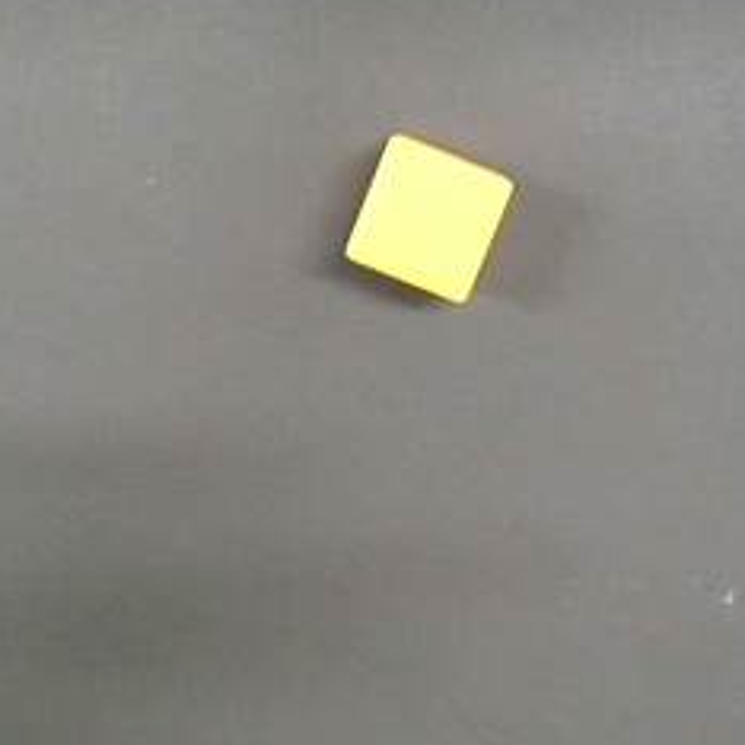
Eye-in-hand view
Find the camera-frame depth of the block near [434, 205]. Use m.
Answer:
0.467 metres
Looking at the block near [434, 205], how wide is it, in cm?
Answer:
5.0 centimetres
